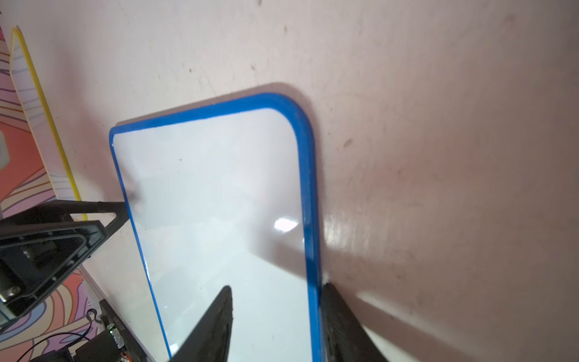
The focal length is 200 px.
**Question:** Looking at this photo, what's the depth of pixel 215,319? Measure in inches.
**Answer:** 2.8in

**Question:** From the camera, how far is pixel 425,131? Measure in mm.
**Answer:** 61mm

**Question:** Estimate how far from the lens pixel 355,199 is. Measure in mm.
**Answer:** 80mm

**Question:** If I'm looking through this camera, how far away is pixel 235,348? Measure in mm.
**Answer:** 163mm

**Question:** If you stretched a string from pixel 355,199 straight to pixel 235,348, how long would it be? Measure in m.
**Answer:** 0.159m

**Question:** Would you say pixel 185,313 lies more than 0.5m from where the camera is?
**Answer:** No

